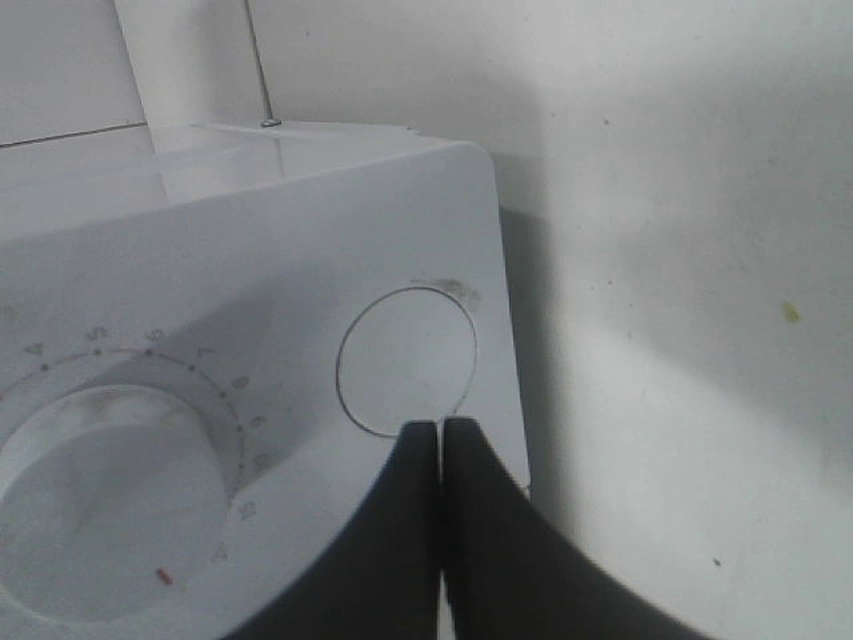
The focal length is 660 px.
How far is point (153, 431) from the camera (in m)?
0.110
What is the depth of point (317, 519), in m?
0.148
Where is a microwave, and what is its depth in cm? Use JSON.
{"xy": [300, 294], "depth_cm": 13.4}
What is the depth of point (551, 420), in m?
0.180
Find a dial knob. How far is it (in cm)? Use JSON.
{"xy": [93, 495], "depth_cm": 10.8}
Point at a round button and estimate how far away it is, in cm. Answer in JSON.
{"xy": [407, 358], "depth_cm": 14.9}
